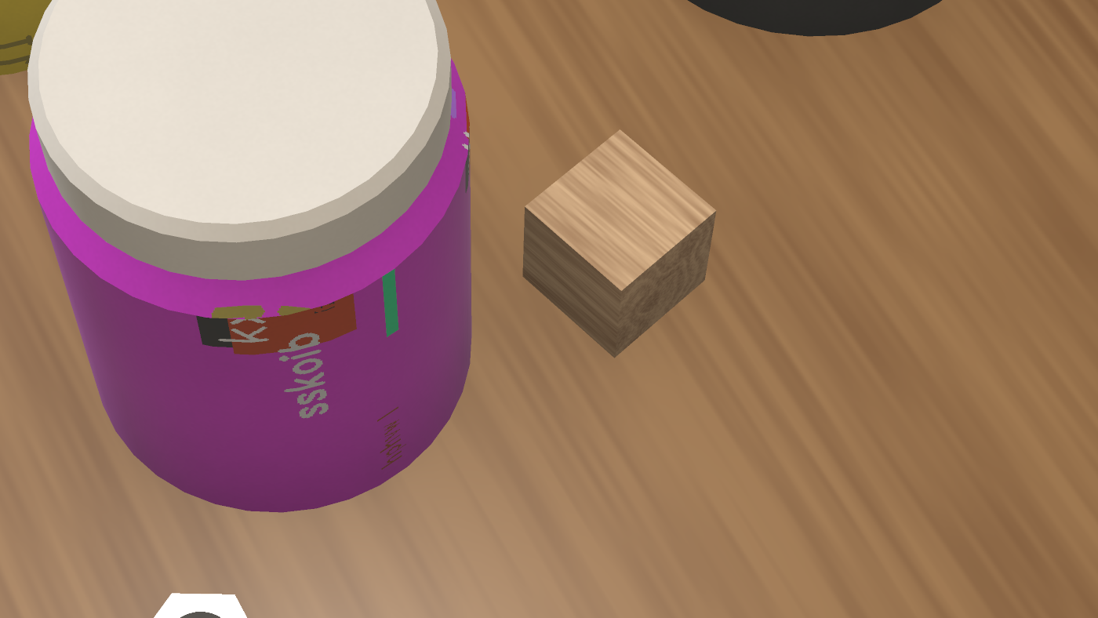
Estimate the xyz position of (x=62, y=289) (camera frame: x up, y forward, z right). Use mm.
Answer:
(4, 440, -95)

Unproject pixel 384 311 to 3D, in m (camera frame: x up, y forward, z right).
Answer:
(0.000, 0.363, -0.027)

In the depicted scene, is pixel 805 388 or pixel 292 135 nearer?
pixel 292 135

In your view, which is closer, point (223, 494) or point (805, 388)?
point (223, 494)

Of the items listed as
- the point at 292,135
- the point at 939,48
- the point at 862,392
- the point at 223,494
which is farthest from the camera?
the point at 939,48

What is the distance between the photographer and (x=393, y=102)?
13.63 inches

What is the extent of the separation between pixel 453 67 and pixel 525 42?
3.96 inches

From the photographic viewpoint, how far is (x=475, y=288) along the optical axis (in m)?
0.442

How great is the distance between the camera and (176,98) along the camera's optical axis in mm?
346

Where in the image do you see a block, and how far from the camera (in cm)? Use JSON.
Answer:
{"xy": [616, 242], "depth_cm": 41.8}

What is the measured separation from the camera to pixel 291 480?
0.399m

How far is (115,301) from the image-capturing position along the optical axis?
35.7 centimetres

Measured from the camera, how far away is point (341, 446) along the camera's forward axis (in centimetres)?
39.3

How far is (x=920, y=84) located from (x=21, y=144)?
18.6 cm

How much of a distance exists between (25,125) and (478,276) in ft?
0.325

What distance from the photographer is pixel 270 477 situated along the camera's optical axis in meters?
0.398

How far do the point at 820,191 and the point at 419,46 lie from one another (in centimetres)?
13.0

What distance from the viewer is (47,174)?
359 mm
